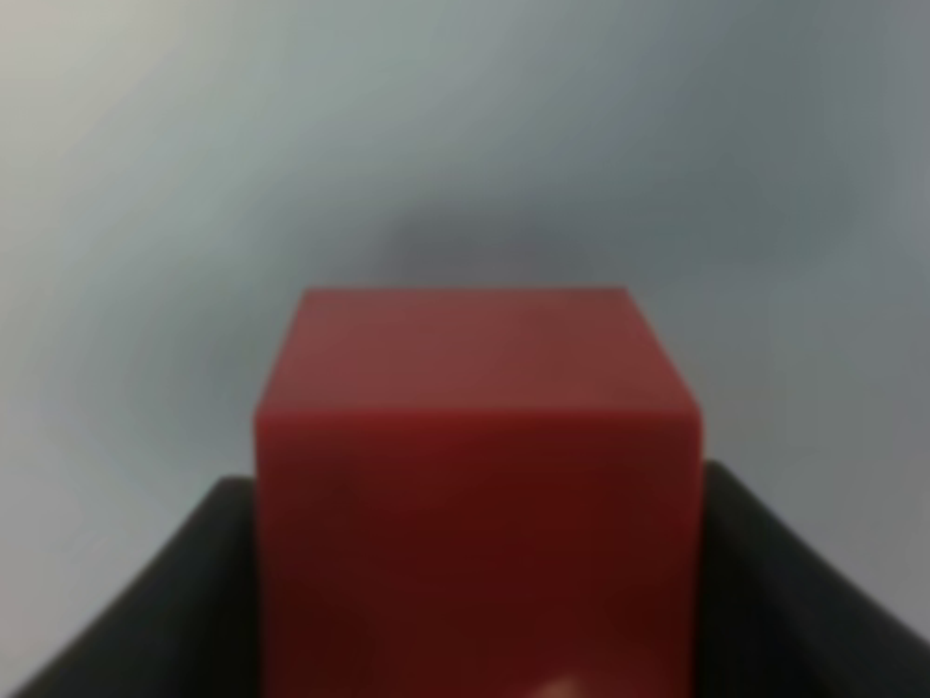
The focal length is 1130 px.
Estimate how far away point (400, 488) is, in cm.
10.6
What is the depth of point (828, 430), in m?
0.18
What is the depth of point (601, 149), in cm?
16.6
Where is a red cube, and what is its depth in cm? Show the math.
Location: (480, 456)
Opposite edges: (259, 493), (700, 493)
Size in the image = 700 − 259 = 441 px
Real size ≈ 4.2 cm
Depth = focal length × real size / size in the image = 1130 × 4.2 / 441 = 10.8 cm
